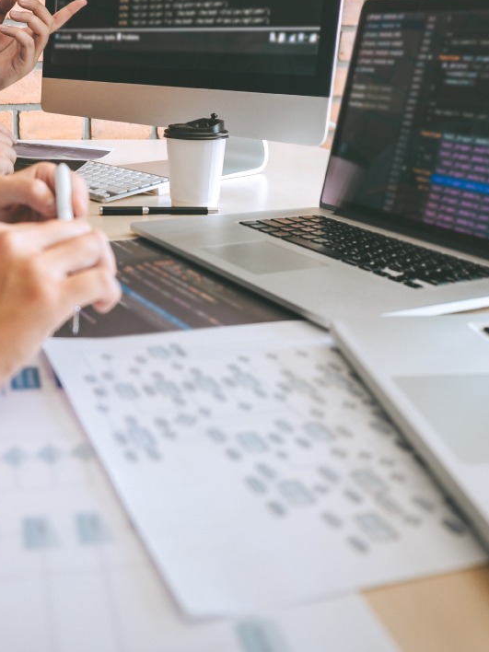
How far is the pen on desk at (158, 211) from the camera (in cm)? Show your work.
Edge pixels: (100, 210), (217, 210)
True span ≈ 15.2 cm
Span in the image = 217 - 100 = 117 px
Focal length ≈ 700 px
Distance from the camera = focal length · true span / span in the image = 700 · 15.2 / 117 = 90.9 cm
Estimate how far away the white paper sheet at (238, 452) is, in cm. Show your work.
Edge pixels: (45, 347), (485, 560)
True span ≈ 24.4 cm
Span in the image = √((485 - 45)² + (560 - 347)²) = 489 px
Distance from the camera = focal length · true span / span in the image = 700 · 24.4 / 489 = 34.9 cm
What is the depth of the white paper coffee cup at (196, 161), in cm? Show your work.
Edge pixels: (210, 114), (210, 209)
True span ≈ 12.7 cm
Span in the image = 209 - 114 = 95 px
Distance from the camera = focal length · true span / span in the image = 700 · 12.7 / 95 = 93.6 cm
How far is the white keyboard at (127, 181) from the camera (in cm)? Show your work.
Edge pixels: (76, 169), (165, 188)
True span ≈ 13.5 cm
Span in the image = √((165 - 76)² + (188 - 169)²) = 91 px
Distance from the camera = focal length · true span / span in the image = 700 · 13.5 / 91 = 103.8 cm
